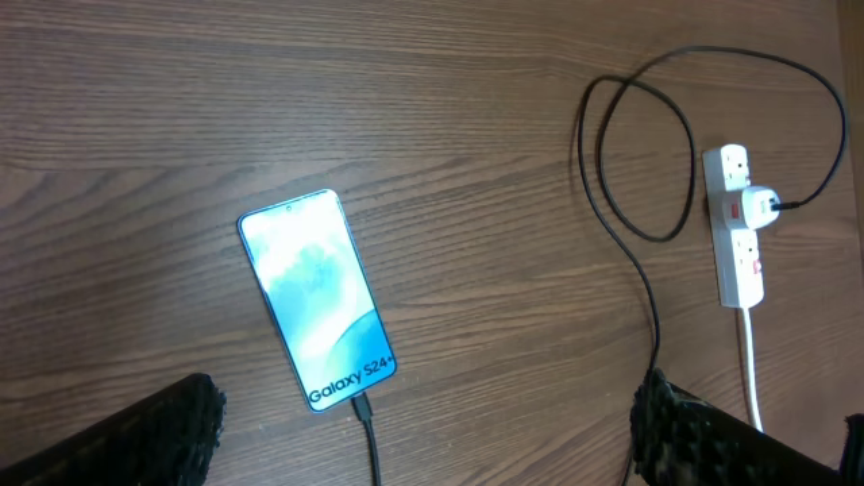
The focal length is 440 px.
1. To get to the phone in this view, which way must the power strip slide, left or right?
left
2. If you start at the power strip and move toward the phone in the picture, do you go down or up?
down
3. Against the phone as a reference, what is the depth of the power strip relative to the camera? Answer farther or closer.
farther
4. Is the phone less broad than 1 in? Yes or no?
no
